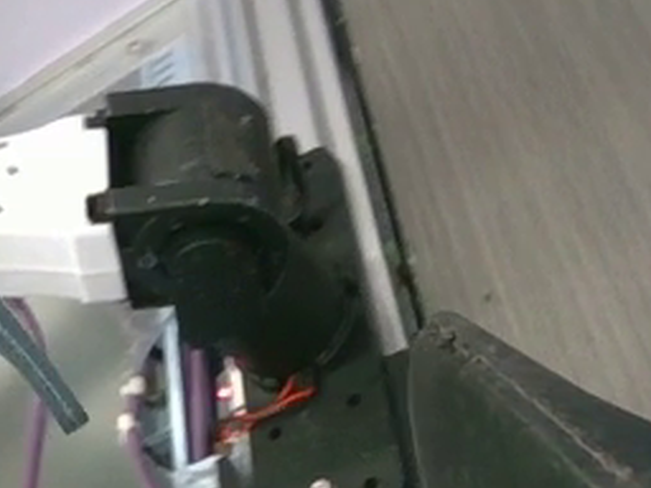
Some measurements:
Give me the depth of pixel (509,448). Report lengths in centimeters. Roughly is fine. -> around 11cm
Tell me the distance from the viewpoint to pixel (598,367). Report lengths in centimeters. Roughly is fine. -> around 45cm
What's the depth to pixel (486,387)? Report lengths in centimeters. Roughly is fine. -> around 12cm
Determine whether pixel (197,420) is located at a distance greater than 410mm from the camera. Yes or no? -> yes
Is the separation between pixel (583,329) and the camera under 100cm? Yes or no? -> yes
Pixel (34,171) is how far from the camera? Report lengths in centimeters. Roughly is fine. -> around 41cm
